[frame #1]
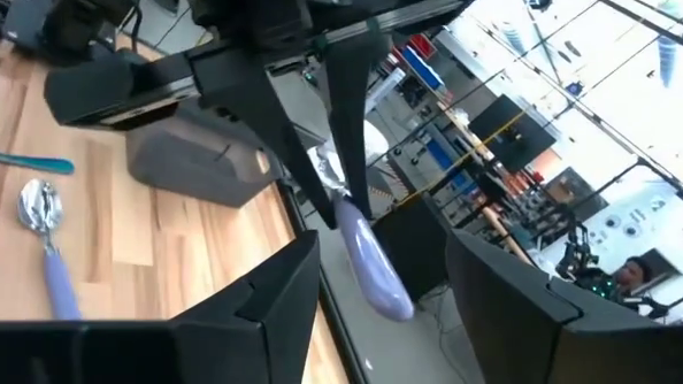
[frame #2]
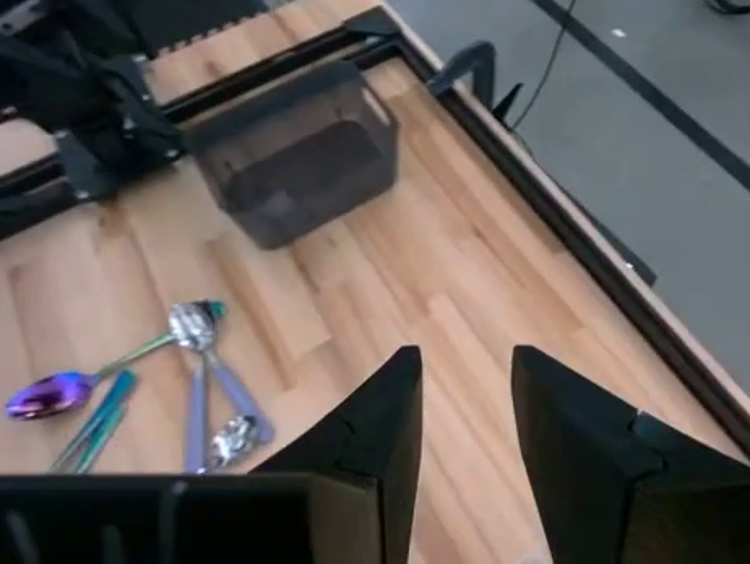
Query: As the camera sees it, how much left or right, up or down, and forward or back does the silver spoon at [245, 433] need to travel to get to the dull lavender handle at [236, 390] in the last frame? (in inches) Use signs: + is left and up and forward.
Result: [0.6, 1.3, 0.8]
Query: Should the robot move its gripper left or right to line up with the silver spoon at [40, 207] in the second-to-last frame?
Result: left
